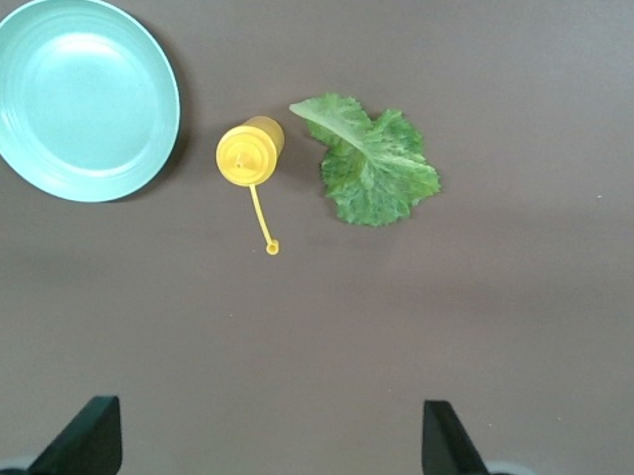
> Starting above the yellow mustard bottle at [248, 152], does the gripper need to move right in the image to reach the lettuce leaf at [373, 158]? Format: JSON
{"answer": "yes"}
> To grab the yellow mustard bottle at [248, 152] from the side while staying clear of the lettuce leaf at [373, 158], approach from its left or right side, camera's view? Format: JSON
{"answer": "left"}
